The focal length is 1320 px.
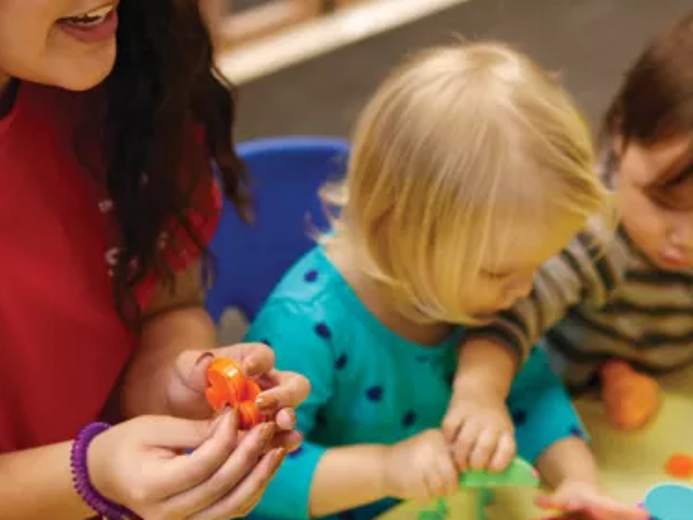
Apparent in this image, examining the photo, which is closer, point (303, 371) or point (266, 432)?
point (266, 432)

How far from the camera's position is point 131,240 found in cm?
114

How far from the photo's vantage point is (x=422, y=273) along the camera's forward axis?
1.18m

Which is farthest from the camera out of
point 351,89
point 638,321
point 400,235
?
point 351,89

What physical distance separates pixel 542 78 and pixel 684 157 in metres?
0.18

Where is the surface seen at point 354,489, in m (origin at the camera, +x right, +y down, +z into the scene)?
(0.01, 0.20, 1.16)

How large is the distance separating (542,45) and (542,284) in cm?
214

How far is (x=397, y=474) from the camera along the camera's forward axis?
1145 mm

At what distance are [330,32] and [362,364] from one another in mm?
2284

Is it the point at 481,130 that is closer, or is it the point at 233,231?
the point at 481,130

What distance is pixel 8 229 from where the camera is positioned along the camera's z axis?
106 cm

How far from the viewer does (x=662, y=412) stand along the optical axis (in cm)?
134

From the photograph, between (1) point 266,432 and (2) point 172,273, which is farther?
(2) point 172,273

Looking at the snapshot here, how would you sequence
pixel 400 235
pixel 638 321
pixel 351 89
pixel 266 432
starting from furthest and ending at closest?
pixel 351 89, pixel 638 321, pixel 400 235, pixel 266 432

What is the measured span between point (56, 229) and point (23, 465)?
0.20m

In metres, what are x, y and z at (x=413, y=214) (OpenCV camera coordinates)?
(0.06, -0.04, 1.16)

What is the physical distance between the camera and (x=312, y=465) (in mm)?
1169

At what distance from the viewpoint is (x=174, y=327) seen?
122 centimetres

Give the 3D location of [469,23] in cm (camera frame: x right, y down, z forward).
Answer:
(32, -61, 347)

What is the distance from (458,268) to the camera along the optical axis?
116 centimetres

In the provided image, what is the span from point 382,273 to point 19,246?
330 millimetres

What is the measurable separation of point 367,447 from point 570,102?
1.20 ft

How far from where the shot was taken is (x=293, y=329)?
4.00 feet
